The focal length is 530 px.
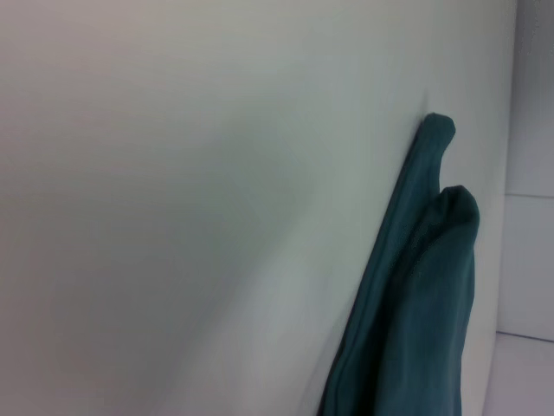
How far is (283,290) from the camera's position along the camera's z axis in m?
0.163

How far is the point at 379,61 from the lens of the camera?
227mm

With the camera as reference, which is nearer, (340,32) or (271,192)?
(271,192)

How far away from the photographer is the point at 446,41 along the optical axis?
351 millimetres

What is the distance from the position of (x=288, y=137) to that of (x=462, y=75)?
32.6cm

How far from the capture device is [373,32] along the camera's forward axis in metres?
0.214

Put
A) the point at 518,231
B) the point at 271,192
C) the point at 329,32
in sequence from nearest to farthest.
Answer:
1. the point at 271,192
2. the point at 329,32
3. the point at 518,231

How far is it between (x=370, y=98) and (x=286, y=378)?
11.7cm

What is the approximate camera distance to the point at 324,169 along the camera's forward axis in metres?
0.181

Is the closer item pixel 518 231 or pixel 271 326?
pixel 271 326

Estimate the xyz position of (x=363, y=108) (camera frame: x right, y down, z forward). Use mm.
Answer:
(37, -41, 211)

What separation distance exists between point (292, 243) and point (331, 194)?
3.4cm

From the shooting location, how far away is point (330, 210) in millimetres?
191

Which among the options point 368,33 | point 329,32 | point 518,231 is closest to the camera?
point 329,32

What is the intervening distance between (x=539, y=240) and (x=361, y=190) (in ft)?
3.125

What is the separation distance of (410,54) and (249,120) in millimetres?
165

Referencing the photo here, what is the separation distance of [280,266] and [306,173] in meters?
0.032

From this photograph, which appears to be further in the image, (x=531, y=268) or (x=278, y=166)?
(x=531, y=268)

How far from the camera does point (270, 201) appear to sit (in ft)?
0.489

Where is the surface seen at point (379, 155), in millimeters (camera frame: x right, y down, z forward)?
(49, -25, 237)

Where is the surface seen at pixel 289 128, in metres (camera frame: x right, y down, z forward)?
(0.005, -0.024, 0.155)

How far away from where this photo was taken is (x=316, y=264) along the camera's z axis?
0.184 m

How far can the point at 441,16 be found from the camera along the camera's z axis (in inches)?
13.07
